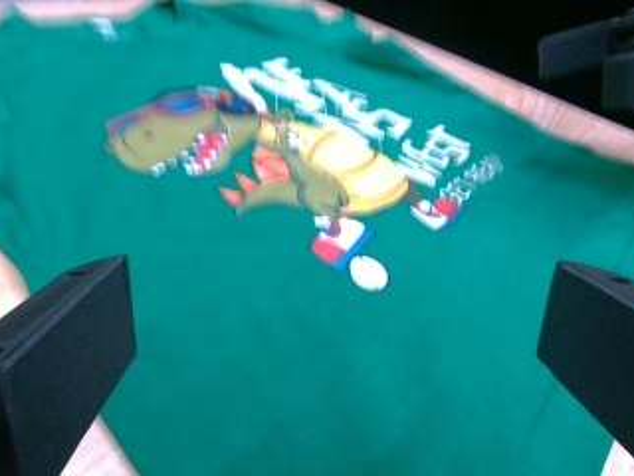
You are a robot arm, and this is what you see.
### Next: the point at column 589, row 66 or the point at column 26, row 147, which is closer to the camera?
The point at column 26, row 147

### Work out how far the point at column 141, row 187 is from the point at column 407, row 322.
140 millimetres

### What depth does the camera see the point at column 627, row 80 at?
197 millimetres

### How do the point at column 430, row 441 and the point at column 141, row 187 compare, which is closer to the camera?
The point at column 430, row 441

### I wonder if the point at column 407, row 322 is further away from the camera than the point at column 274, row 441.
Yes

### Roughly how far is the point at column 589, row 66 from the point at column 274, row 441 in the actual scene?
296 millimetres

